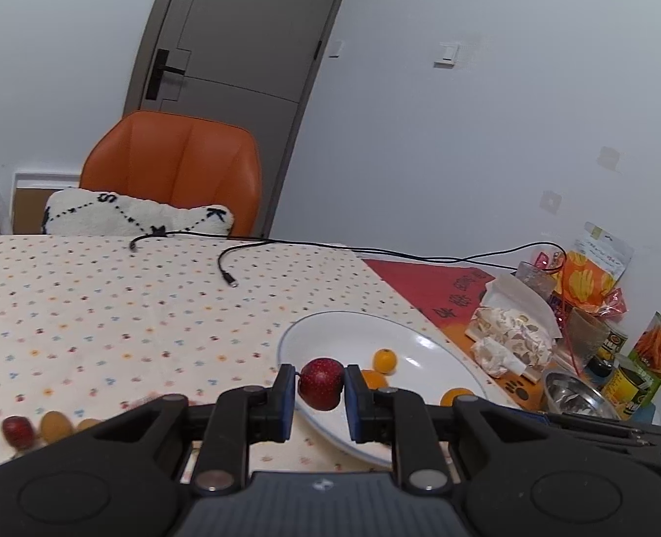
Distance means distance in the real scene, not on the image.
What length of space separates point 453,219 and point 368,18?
40.87 inches

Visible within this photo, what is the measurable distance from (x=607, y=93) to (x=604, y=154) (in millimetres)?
168

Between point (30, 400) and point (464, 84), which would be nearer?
point (30, 400)

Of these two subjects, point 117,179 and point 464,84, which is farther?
point 464,84

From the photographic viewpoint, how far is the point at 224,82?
4.800 ft

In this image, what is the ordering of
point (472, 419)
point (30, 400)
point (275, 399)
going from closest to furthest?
point (472, 419) → point (275, 399) → point (30, 400)

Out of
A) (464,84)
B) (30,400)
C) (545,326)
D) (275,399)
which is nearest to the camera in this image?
(275,399)

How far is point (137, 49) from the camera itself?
1.184m

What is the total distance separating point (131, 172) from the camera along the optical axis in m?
0.796

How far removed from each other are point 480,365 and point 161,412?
44.4 centimetres

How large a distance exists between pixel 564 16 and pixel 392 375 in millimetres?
1071

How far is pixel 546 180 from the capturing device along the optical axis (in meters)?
0.800

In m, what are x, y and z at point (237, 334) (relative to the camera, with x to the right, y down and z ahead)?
(-0.092, 0.065, 0.352)

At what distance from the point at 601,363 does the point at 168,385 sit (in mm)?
720

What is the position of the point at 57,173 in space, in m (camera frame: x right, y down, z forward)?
(-1.178, -0.432, 1.220)

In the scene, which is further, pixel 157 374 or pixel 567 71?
pixel 567 71

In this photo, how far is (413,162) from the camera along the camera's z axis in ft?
3.847

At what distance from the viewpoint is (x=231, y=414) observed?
0.087m

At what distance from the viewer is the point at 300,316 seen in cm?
42.5

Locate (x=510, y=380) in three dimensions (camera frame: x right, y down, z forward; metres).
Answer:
(0.245, 0.149, 0.437)

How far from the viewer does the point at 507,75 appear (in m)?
0.867

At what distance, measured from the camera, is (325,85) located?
1598 mm

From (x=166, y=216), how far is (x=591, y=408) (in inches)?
34.55
